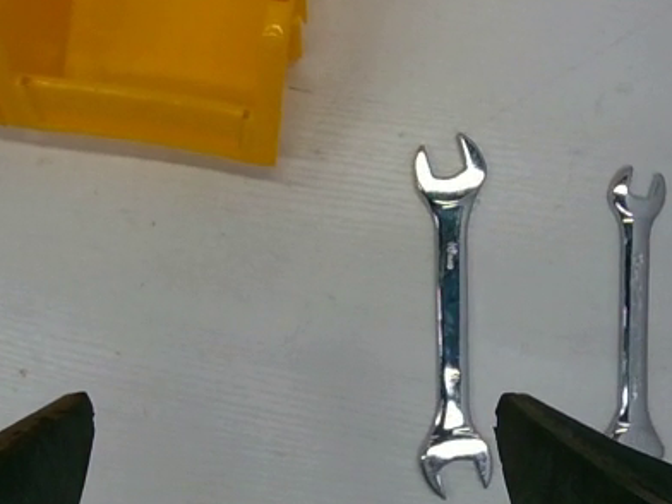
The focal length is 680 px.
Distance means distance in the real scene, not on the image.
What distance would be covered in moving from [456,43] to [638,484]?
0.862 feet

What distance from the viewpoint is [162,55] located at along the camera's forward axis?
31.5 cm

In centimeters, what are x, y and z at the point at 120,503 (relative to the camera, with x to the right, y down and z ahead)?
(-10.8, 12.6, 32.5)

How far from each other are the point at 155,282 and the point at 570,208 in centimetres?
20.0

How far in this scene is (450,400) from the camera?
0.324 metres

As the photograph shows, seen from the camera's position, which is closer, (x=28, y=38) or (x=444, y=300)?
(x=28, y=38)

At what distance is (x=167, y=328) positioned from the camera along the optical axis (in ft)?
1.059

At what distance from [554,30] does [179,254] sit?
20.3cm

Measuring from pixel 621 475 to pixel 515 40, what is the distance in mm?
264

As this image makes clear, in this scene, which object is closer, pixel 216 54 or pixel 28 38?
pixel 28 38

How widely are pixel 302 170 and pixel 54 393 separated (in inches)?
6.47

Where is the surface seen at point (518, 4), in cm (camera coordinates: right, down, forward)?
(8.3, -11.2, 32.1)

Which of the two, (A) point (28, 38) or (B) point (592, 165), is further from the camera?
(B) point (592, 165)

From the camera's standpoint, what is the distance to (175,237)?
0.322 metres

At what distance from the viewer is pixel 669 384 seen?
1.069ft

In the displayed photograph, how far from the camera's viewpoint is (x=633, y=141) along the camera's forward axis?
323 mm

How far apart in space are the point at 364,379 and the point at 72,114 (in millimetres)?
178

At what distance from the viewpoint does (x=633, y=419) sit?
32.3 cm

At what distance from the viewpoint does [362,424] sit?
32.5cm

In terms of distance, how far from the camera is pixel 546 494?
12.0cm

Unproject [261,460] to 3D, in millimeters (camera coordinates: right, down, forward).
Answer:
(-37, 103, 325)
